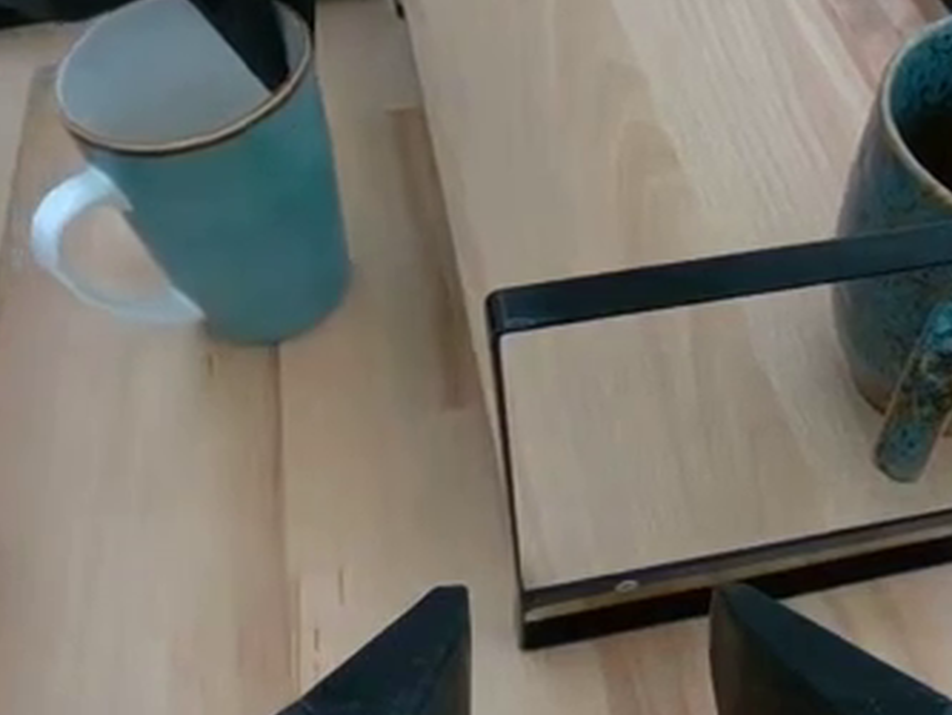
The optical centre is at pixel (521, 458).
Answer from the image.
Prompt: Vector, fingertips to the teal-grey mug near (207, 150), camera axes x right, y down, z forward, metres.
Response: [-0.117, -0.126, 0.210]

